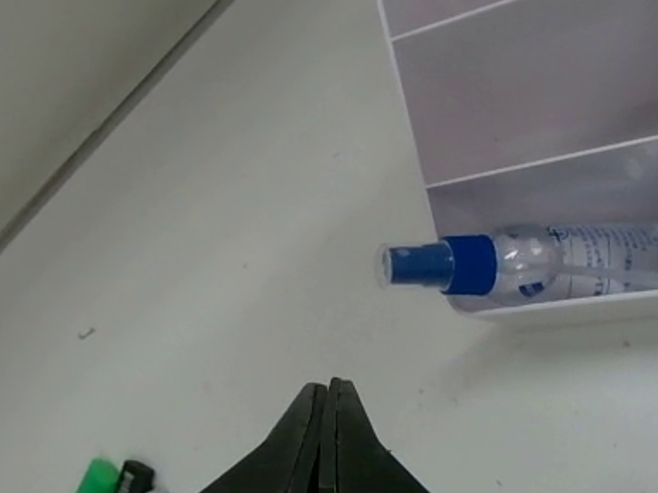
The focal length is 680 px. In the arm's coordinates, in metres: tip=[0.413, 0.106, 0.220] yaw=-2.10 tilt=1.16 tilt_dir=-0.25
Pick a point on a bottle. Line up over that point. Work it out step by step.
Bottle: pixel (517, 264)
Where the gripper would land: (567, 422)
Gap right in the image ≈ 0.007 m, after correcting for the viewing angle (in raw pixels, the point is left of the landing spot)
Gap up in the image ≈ 0.055 m
Image right, in the arm's axes = (cos(yaw), sin(yaw)) = (cos(-2.10), sin(-2.10)) = (-0.505, -0.863)
Image up, in the arm's axes = (-sin(yaw), cos(yaw)) = (0.863, -0.505)
Move = gap right · image right + gap up · image up = 0.007 · (-0.505, -0.863) + 0.055 · (0.863, -0.505) = (0.044, -0.034) m
New position = tip + move = (0.413, 0.106) + (0.044, -0.034) = (0.457, 0.072) m
Length of the move = √(0.044² + (-0.034)²) = 0.056 m
Lined up already (within 0.02 m)? 0.056 ≥ 0.02, so no
